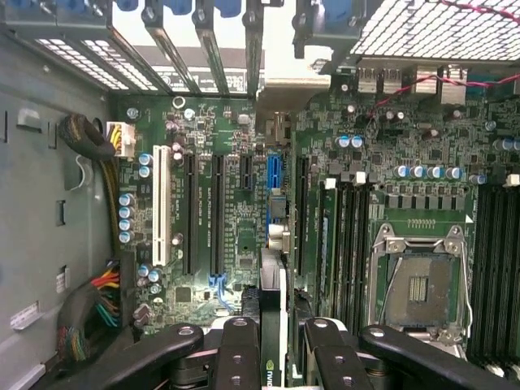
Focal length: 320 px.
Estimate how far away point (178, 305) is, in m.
0.245
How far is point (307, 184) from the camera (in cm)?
23.8
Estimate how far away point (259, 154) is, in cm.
23.9
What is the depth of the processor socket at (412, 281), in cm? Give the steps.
True span ≈ 7.8 cm
Opposite edges: (370, 280), (467, 283)
Apparent span = √((467 − 370)² + (283 − 280)²) = 97 px
Distance from the camera = focal length × true span / apparent span = 320 × 7.8 / 97 = 25.7 cm
